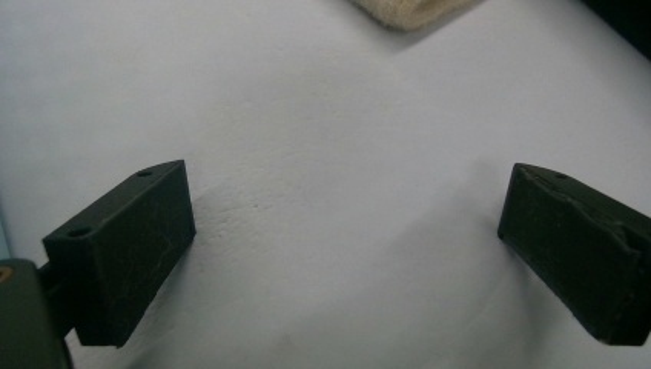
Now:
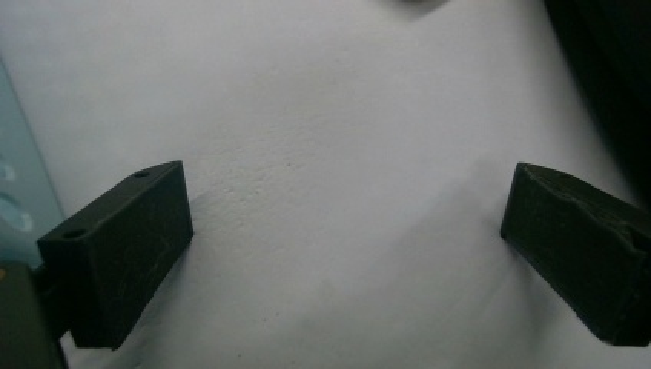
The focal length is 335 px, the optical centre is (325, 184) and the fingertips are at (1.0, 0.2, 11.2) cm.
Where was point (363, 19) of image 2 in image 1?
[345, 49]
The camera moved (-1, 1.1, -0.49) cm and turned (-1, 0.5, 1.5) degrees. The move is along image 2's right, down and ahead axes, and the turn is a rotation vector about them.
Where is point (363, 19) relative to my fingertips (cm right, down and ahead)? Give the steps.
Match in image 1: (345, 49)
Lens distortion: small
Corrected for the turn = (345, 49) rotated by (1, -0.5, -1.5) degrees = (339, 42)
Parallax in x = 339 − 363 = -24 px
Pixels from centre = 339 − 325 = 14 px
Depth = (focal length × move right − pixels from centre × move ahead) / parallax = (335 × (-1) − 14 × (-0.49)) / (-24) = (-335 − (-6.86)) / (-24) = -328.14 / (-24) = 13.7 cm
Right of the camera = (x − centre x) × depth / focal length = (363 − 325) × 13.7 / 335 = 1.6 cm
Down from the camera = (y − centre y) × depth / focal length = (19 − 184) × 13.7 / 335 = -6.7 cm
Offset = (right, down, depth) − fingertips = (1.6, -6.7, 13.7) − (1.0, 0.2, 11.2) = (0.6, -6.9, 2.5) cm
Between the fingers? no
